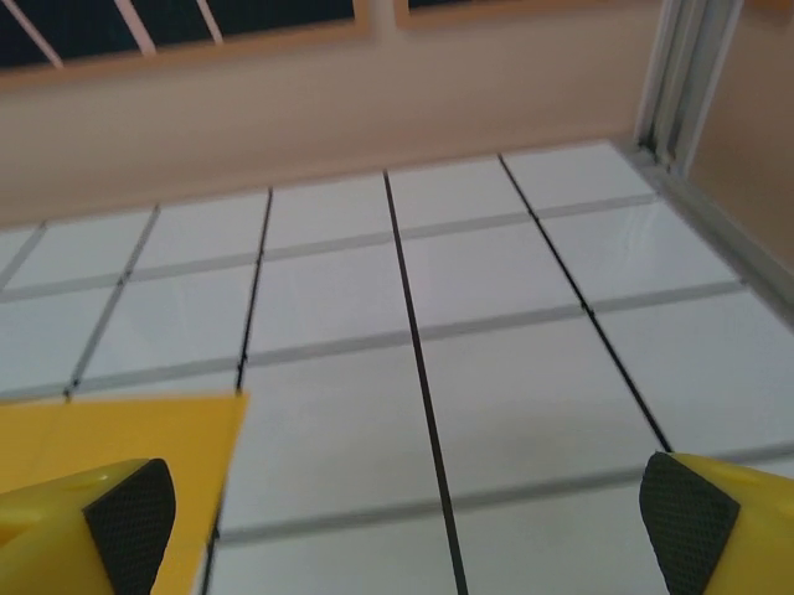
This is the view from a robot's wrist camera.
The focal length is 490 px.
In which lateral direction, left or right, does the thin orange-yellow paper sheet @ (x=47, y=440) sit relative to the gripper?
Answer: left
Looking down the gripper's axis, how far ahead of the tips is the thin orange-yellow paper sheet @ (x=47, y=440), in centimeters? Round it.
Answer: approximately 13 cm
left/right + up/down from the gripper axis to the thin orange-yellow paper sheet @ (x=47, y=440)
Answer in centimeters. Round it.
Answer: left 18 cm; down 10 cm
